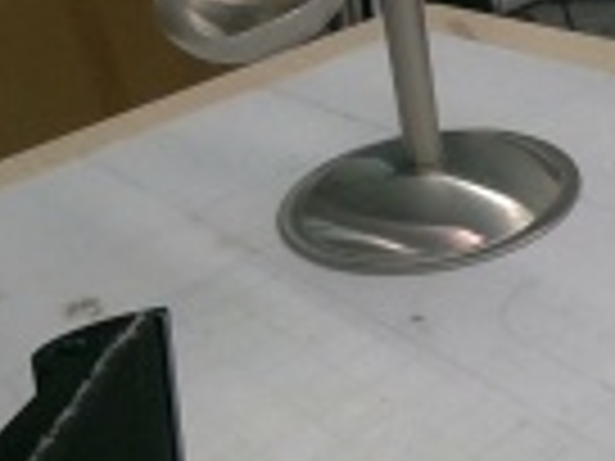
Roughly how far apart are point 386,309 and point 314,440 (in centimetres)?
8.2

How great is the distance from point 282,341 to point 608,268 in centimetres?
13.7

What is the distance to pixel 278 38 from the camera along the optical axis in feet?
1.224

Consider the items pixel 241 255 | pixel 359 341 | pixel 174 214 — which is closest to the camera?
pixel 359 341

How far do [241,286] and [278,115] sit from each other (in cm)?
20.3

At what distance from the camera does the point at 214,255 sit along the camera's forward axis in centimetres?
47.7

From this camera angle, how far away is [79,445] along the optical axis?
0.080m

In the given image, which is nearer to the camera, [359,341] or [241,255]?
[359,341]

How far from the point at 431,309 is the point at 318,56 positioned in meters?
0.367

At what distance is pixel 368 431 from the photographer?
1.104 feet

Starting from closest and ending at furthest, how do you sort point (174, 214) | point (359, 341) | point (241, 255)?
point (359, 341)
point (241, 255)
point (174, 214)

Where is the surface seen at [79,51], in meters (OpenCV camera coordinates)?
(-0.417, -0.328, 1.945)

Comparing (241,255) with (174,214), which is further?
(174,214)

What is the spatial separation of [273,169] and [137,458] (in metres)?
0.466

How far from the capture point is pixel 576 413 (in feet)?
1.052

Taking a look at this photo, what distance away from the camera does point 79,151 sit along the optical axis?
67.4cm

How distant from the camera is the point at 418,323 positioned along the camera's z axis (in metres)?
0.389

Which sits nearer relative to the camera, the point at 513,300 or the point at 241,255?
the point at 513,300

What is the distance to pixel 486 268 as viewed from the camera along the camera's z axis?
1.364 feet

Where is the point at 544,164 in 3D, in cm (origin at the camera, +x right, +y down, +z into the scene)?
(11.8, -3.2, 48.0)

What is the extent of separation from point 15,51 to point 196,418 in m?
1.643

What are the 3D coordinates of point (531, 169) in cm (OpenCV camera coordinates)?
(10.9, -3.0, 47.4)

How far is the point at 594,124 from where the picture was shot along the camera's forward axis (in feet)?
1.727
